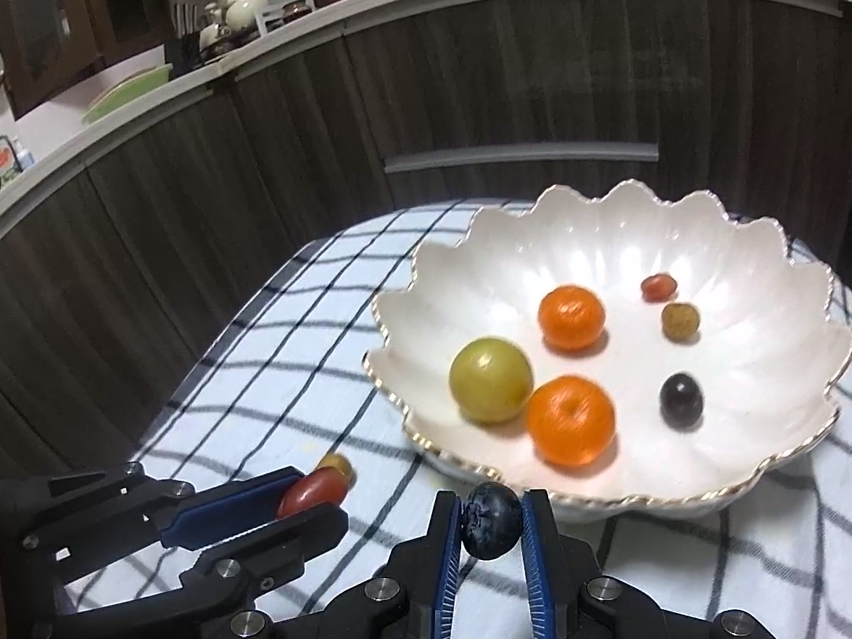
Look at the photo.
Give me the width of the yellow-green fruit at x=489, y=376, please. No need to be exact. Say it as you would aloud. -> forty-six millimetres
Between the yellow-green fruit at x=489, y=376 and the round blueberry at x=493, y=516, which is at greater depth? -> the yellow-green fruit
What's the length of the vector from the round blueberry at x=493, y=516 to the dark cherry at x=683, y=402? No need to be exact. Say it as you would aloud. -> one hundred fifty-six millimetres
